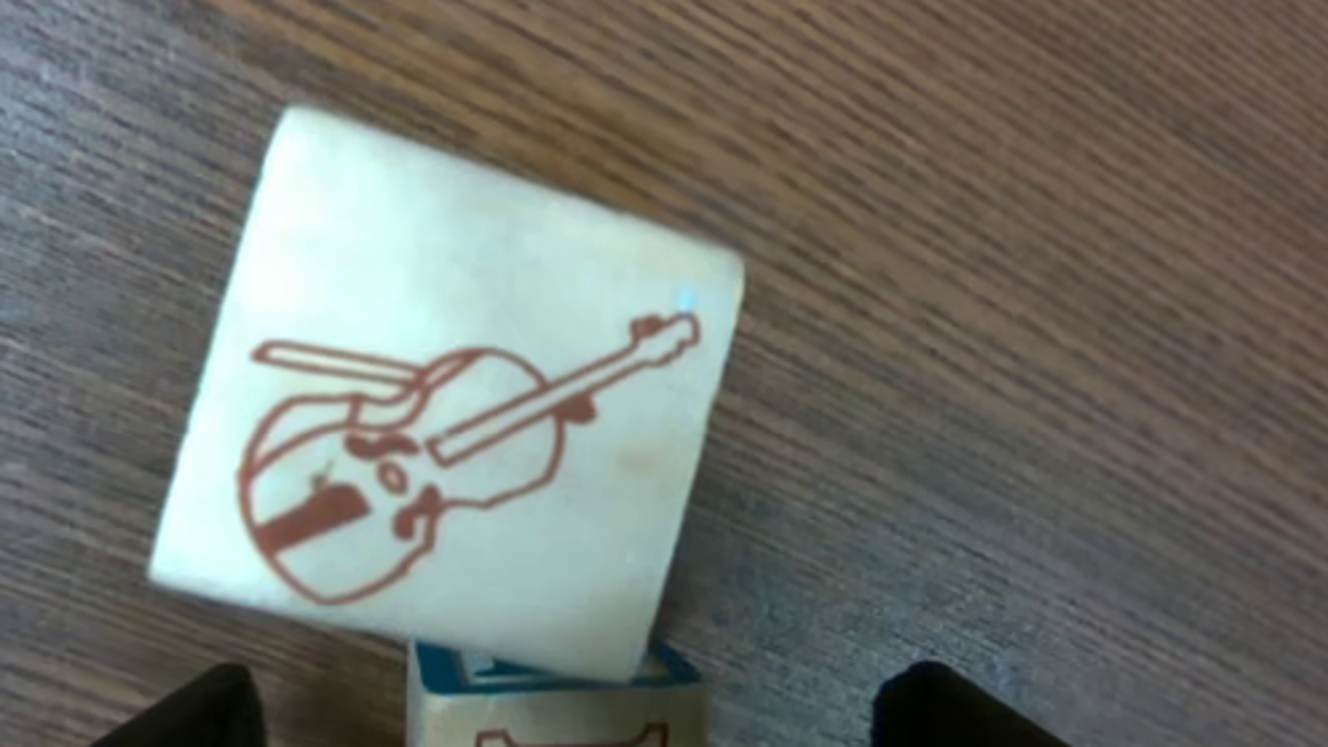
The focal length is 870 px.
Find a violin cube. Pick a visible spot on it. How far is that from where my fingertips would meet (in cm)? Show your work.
Where the fingertips would meet: at (576, 711), depth ≈ 9.5 cm
Violin cube: at (443, 443), depth ≈ 5.2 cm
Forward = object depth - fingertip depth = 5.2 - 9.5 = -4.3 cm
Right of the fingertips ≈ -0.8 cm
Down from the fingertips ≈ -3.1 cm
Distance = √(forward² + right² + down²) = √((-4.3)² + (-0.8)² + (-3.1)²) = 5.4 cm
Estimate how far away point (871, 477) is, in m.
0.13
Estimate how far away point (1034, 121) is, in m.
0.13
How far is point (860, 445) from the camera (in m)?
0.13
